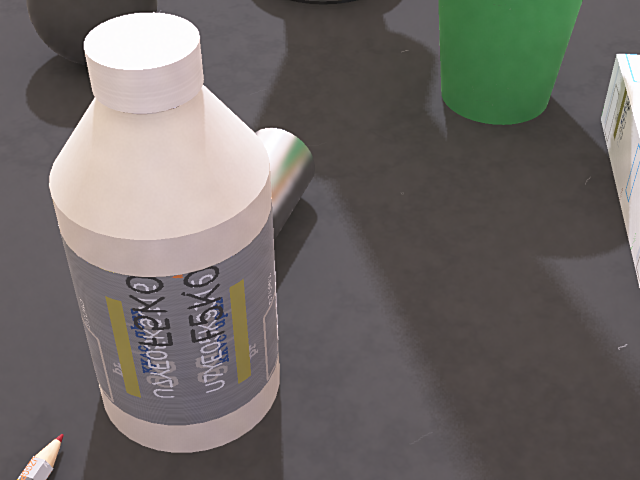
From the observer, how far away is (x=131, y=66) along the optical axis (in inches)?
9.01

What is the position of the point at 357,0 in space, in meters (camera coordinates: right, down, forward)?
(0.023, -0.145, 0.550)

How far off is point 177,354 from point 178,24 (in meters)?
0.097

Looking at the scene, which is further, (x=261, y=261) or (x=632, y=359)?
(x=632, y=359)

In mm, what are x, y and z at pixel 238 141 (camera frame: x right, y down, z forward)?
(-23, -28, 257)

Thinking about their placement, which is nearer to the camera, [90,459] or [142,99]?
[142,99]

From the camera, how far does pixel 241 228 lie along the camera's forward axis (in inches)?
10.06

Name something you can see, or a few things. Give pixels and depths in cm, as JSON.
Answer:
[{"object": "bottle", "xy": [169, 241], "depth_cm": 24.4}]

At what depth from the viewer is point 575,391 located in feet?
1.067

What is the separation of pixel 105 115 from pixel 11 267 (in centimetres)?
15.5

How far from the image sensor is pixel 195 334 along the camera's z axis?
0.269 meters

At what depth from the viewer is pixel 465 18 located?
0.416m

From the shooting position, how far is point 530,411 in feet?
1.046

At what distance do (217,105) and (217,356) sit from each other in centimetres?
7.7

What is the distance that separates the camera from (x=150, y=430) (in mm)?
300

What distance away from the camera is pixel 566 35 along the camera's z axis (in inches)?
16.75

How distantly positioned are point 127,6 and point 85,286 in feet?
0.759
